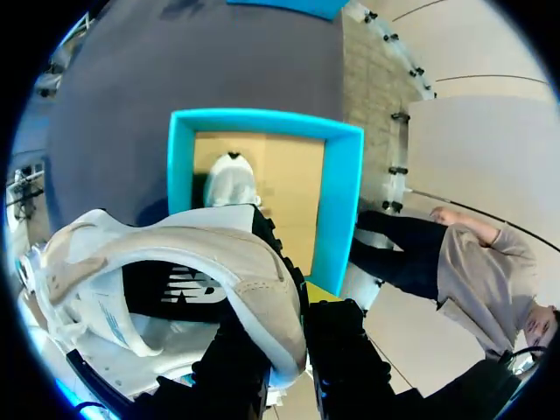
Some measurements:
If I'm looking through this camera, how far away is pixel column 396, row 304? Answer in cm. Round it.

144 cm

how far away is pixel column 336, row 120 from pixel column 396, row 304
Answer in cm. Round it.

177 cm

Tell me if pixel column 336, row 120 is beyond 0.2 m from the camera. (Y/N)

Y

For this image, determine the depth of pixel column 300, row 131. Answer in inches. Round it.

13 in

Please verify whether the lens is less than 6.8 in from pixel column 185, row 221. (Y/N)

Y

